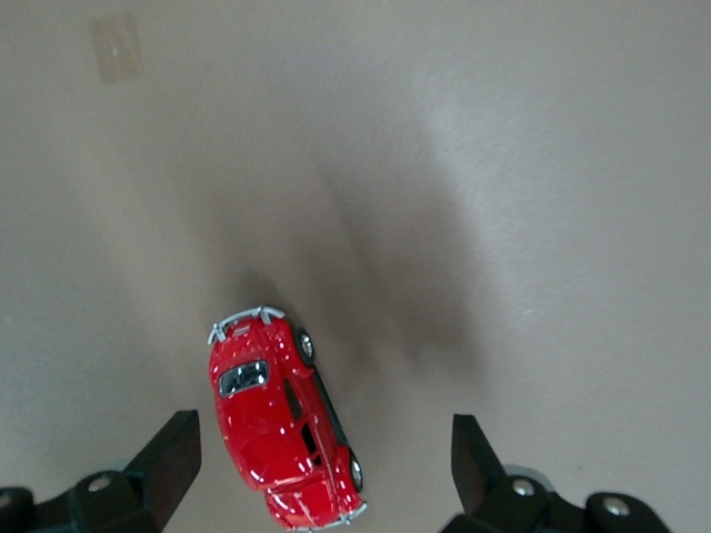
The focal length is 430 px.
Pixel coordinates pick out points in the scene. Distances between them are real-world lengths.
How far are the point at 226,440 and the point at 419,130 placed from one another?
0.527 feet

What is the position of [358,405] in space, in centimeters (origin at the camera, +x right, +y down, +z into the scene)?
(0.0, 6.9, 21.6)

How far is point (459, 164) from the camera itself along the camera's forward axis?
7.50 inches

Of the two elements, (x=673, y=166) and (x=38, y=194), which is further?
(x=38, y=194)

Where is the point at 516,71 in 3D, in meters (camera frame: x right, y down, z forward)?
(0.067, -0.084, 0.182)

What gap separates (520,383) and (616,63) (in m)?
0.146

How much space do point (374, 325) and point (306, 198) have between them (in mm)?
69

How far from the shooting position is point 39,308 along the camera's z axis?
223 millimetres

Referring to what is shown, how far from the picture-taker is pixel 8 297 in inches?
8.80

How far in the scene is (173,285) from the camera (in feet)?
0.702

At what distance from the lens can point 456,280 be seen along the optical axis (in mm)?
199

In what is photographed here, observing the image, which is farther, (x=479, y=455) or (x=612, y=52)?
(x=612, y=52)

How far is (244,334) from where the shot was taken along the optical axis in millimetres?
196

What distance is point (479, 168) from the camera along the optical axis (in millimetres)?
190

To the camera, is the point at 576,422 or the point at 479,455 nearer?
the point at 479,455

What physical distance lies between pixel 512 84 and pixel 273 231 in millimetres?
124

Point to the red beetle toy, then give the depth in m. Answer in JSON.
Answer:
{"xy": [288, 436], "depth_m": 0.182}

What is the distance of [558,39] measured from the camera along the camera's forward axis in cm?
17.8
